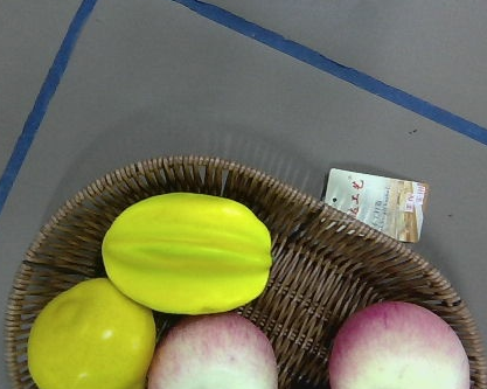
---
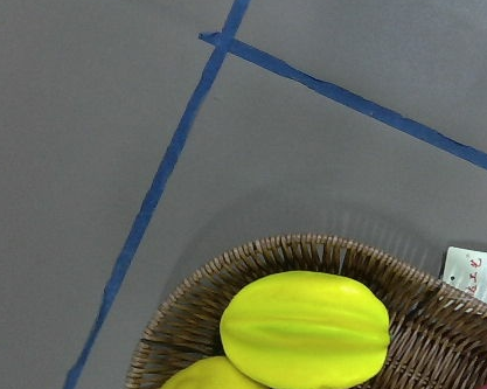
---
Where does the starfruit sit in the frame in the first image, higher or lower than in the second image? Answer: Higher.
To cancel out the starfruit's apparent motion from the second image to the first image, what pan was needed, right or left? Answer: Left.
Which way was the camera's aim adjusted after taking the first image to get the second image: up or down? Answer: Up.
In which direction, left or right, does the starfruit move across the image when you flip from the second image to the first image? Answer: Left.
